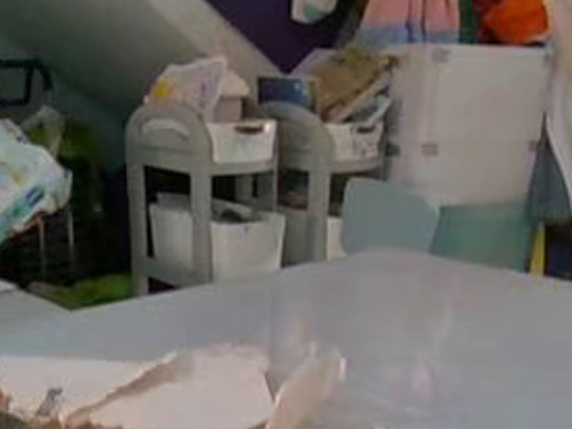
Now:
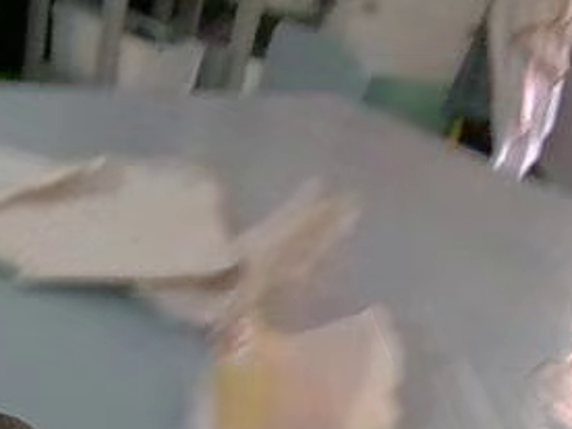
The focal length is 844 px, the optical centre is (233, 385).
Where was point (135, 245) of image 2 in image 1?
[201, 414]
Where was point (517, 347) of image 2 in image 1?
out of view
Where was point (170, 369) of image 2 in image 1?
out of view
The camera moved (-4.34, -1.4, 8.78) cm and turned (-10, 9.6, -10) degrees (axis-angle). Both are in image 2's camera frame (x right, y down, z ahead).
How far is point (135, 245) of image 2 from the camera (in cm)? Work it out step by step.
In image 1: (201, 414)
Lens distortion: small
Without the rotation = (201, 414) rotated by (10, -9.6, 10) degrees = (65, 246)
Parallax in x = 65 - 135 = -70 px
Pixels from centre = 65 - 233 = -168 px
Depth = (focal length * move right - pixels from centre * move ahead) / parallax = (844 * (-4.34) - (-168) * 8.78) / (-70) = (-3662.96 - (-1475.04)) / (-70) = -2187.92 / (-70) = 31.3 cm
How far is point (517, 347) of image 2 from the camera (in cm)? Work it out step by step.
In image 1: out of view, so can't triangulate
Depth by eye ≈ 37.3 cm
